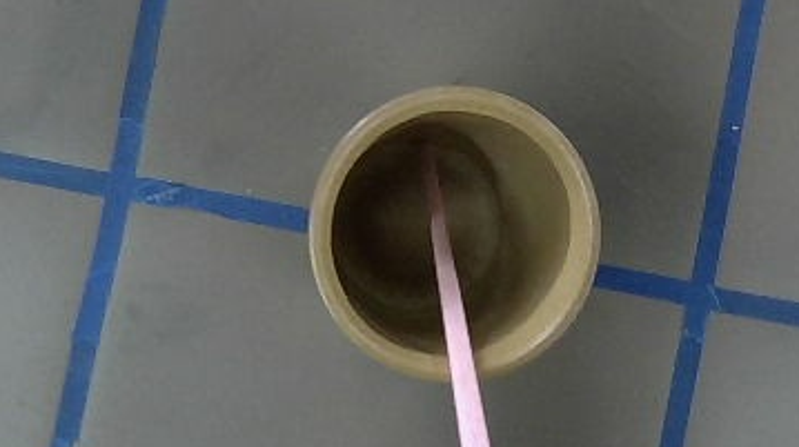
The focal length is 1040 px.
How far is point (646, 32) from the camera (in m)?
0.419
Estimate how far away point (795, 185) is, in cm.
42.2
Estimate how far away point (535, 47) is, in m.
0.416
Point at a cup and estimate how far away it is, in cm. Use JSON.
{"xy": [521, 201], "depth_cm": 36.1}
